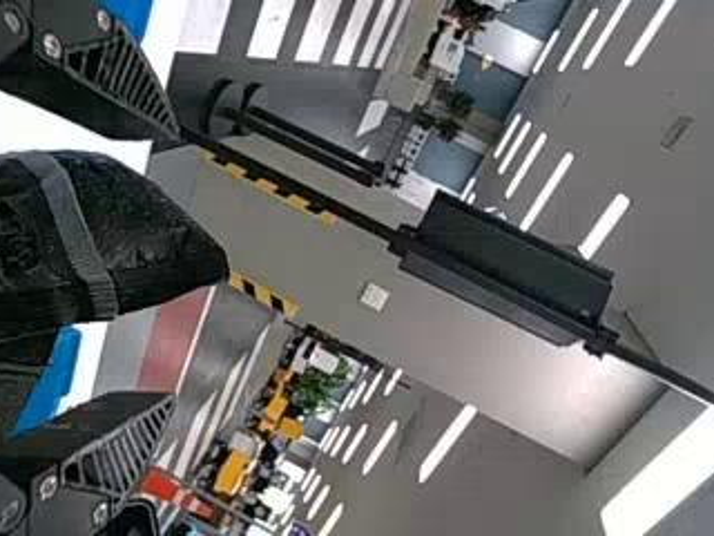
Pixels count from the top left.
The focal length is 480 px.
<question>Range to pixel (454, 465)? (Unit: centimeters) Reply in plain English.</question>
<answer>In this image, the depth of pixel (454, 465) is roughly 465.2 centimeters.</answer>
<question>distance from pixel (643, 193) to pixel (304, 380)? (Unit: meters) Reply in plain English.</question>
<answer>The 3D distance between pixel (643, 193) and pixel (304, 380) comes to 7.682 meters.</answer>
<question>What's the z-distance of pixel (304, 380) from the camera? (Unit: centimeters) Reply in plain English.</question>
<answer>Along the camera's viewing axis, pixel (304, 380) is 1005.7 centimeters out.</answer>
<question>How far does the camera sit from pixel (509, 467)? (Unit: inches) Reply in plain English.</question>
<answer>Pixel (509, 467) has a depth from the camera of 141.5 inches.</answer>
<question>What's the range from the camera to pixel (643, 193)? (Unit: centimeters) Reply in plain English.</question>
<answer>Pixel (643, 193) has a depth from the camera of 379.7 centimeters.</answer>
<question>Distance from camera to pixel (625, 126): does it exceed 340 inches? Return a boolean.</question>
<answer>false</answer>
